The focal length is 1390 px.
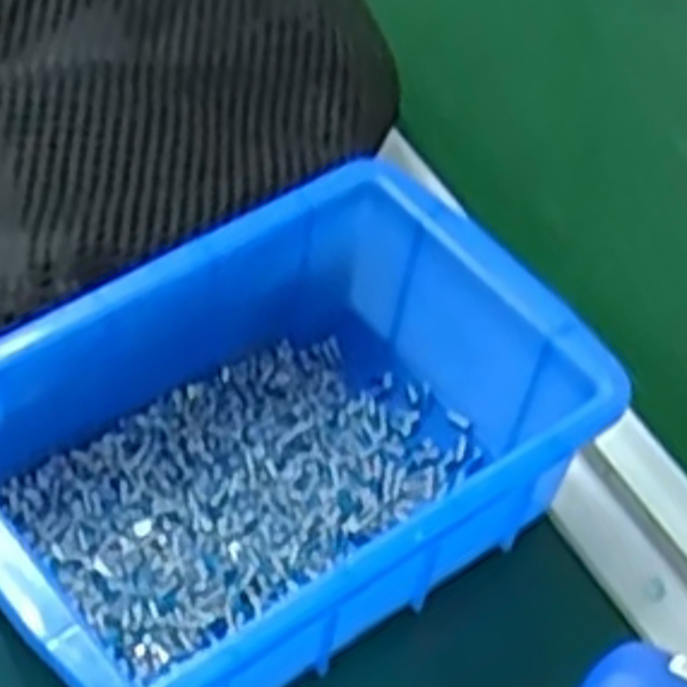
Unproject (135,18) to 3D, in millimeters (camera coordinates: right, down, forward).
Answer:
(-58, -90, 390)

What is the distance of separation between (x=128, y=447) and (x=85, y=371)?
27mm

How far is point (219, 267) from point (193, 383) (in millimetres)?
37

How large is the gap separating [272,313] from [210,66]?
72mm

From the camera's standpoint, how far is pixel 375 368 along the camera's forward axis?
0.384 m

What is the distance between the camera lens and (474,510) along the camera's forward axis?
0.304 metres

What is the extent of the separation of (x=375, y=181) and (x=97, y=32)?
0.092 m

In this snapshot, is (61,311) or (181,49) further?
(181,49)

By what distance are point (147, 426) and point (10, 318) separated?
51 mm

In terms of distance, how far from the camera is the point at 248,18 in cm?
40.2

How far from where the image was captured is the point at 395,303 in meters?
0.388

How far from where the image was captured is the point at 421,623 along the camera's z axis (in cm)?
34.2

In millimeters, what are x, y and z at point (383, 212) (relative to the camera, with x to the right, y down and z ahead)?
(10, -35, 373)

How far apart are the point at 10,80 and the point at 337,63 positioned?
95 mm

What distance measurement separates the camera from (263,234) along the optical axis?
0.351 m

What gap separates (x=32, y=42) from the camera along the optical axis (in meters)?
0.382

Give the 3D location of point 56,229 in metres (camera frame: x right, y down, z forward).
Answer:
(-0.071, -0.028, 0.342)

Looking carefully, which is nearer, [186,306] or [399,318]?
[186,306]

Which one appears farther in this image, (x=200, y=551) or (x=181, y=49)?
(x=181, y=49)

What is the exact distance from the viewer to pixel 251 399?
0.366 meters

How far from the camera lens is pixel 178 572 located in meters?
0.332
